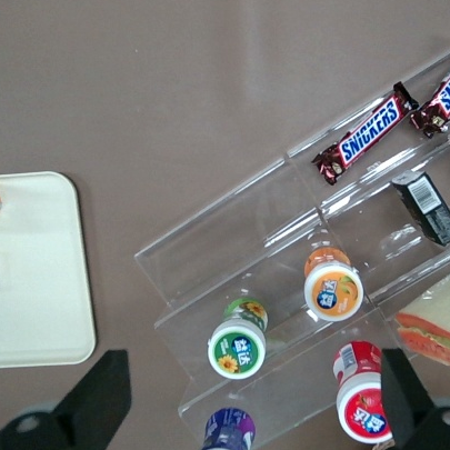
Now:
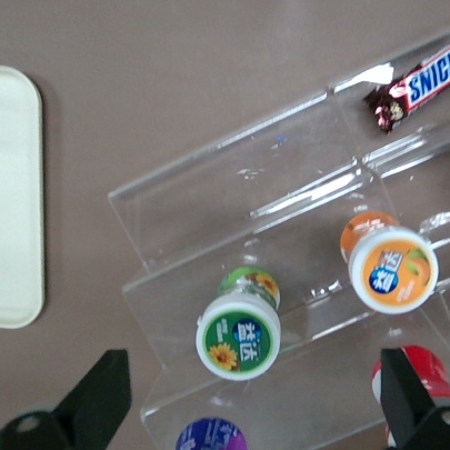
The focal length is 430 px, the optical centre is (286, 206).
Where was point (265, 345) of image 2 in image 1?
[254, 352]
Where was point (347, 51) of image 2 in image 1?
[297, 125]
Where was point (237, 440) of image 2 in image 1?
[246, 421]
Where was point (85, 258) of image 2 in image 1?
[122, 304]
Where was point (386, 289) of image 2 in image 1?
[329, 305]
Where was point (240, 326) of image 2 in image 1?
[236, 342]
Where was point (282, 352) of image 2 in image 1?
[270, 356]
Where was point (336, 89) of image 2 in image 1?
[291, 155]
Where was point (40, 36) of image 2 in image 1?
[69, 144]
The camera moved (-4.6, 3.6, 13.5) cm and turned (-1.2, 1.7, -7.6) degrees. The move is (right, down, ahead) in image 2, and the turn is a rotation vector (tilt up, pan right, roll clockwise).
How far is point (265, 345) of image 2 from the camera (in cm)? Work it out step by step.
In image 1: (254, 352)
Lens distortion: small
With the camera's turn undone = (254, 352) rotated by (1.2, -1.7, 7.6) degrees = (223, 336)
Disparity in x = 223 - 265 = -42 px
Pixels from centre = 223 - 286 = -63 px
Depth = (focal length * move right - pixels from centre * move ahead) / disparity = (430 * (-4.6) - (-63) * 13.5) / (-42) = (-1978 - (-850.5)) / (-42) = -1127.5 / (-42) = 26.8 cm
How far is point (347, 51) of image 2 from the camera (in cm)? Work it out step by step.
In image 1: (297, 125)
Lens distortion: small
With the camera's turn undone = (297, 125) rotated by (1.2, -1.7, 7.6) degrees = (296, 117)
Disparity in y = 117 - 51 = 66 px
Pixels from centre = 117 - 206 = -89 px
Depth = (focal length * move down - pixels from centre * move ahead) / disparity = (430 * 3.6 - (-89) * 13.5) / 66 = (1548 - (-1201.5)) / 66 = 2749.5 / 66 = 41.7 cm
